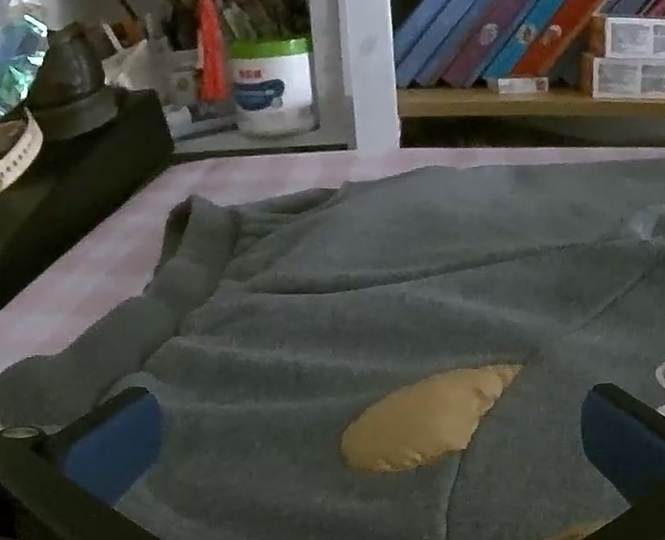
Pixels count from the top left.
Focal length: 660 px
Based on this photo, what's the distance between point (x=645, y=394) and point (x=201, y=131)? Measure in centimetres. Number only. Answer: 56.2
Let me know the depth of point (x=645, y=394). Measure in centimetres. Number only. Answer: 21.9
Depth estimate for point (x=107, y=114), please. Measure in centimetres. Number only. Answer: 52.7
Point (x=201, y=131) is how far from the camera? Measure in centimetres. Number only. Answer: 68.1
